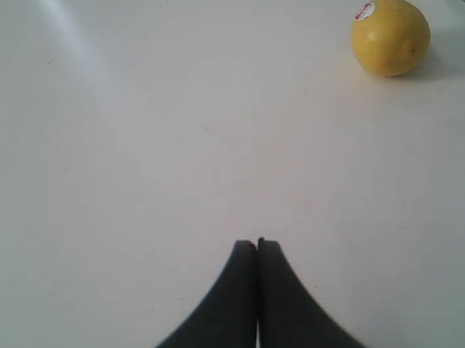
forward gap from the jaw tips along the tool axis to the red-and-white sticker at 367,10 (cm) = 22.5
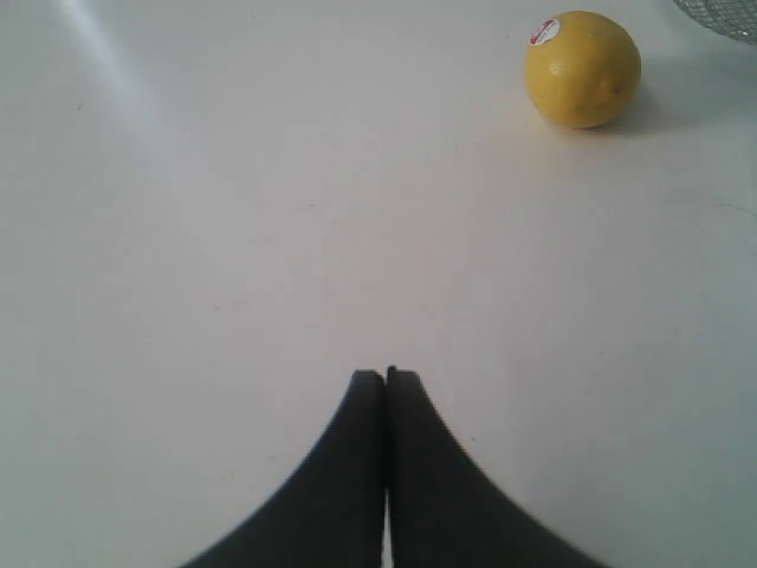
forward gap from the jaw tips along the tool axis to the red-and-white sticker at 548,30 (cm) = 22.5
